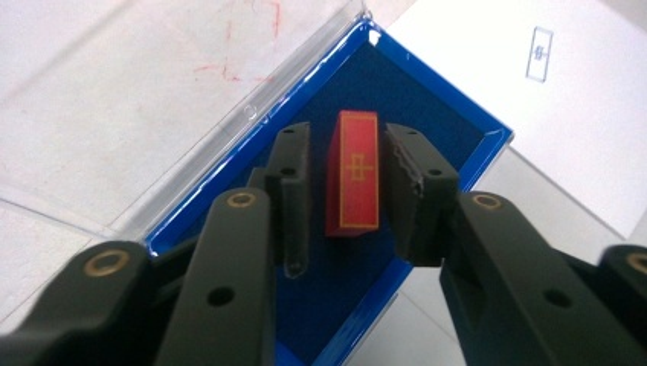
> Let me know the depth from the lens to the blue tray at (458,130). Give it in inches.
It's roughly 5.5 in from the lens.
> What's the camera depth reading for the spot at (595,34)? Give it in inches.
It's 6.7 in away.
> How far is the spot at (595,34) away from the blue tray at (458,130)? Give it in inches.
Estimated: 4.2 in.
